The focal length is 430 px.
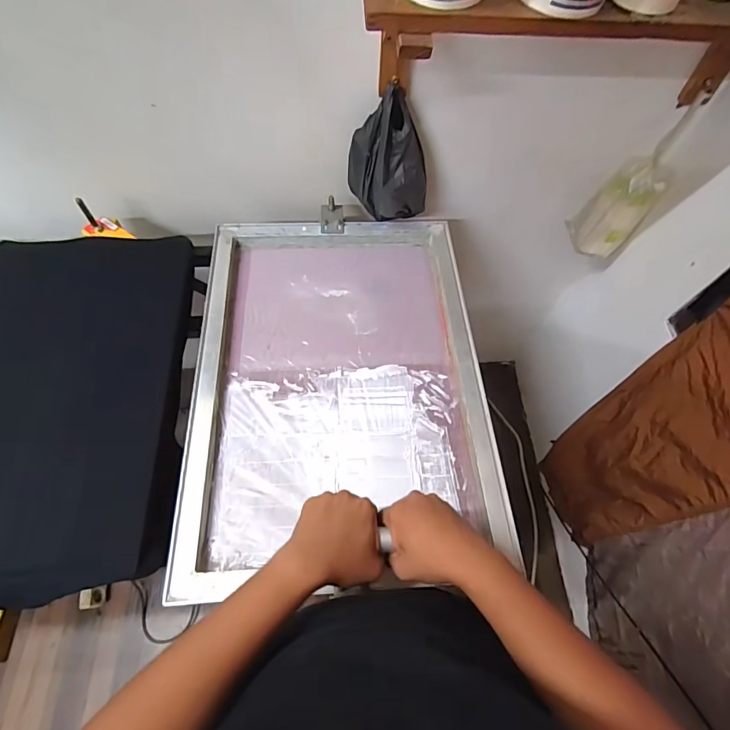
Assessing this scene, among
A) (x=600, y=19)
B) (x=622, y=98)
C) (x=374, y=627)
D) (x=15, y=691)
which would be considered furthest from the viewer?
(x=15, y=691)

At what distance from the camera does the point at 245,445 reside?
0.665 meters

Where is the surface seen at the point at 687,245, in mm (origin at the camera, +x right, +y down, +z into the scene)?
(638, -235, 854)

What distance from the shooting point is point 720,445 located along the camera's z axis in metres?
0.761

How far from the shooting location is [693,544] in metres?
0.803

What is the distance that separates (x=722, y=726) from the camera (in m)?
0.700

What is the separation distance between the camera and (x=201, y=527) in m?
0.583

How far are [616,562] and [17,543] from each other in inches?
47.90

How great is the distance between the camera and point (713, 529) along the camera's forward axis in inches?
30.23

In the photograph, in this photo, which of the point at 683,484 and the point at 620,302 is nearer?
the point at 683,484

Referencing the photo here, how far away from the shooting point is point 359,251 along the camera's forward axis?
0.862m

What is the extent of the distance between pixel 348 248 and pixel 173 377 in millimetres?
409

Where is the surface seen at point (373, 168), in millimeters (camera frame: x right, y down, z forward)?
(16, -364, 803)

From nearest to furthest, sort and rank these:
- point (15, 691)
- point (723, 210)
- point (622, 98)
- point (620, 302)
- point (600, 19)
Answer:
point (600, 19) → point (723, 210) → point (622, 98) → point (620, 302) → point (15, 691)

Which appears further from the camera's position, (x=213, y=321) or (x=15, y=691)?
(x=15, y=691)

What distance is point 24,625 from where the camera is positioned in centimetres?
123.4

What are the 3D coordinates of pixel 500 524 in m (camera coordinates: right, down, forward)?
(0.189, 0.221, 0.602)

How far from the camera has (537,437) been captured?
4.919ft

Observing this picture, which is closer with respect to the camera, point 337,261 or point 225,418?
point 225,418

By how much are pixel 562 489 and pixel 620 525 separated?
0.227m

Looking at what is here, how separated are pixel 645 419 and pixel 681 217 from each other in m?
0.420

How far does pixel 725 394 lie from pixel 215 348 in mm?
884

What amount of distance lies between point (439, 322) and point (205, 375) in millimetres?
415
